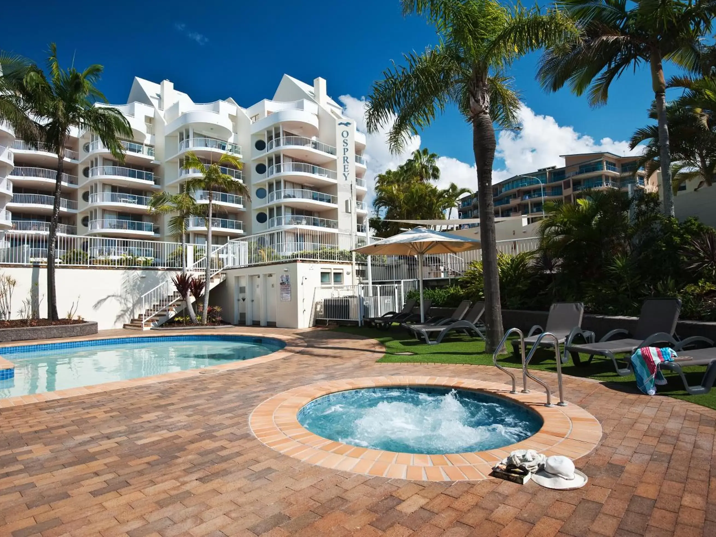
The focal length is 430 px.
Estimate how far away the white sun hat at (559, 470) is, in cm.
298.2
